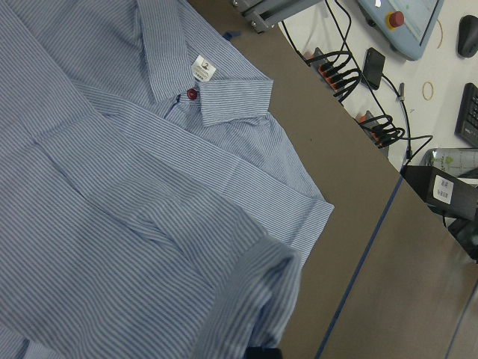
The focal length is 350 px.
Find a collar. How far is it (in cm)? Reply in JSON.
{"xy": [225, 93], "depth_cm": 40.9}
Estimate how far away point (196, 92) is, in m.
0.40
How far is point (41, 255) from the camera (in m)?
0.28
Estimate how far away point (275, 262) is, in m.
0.18
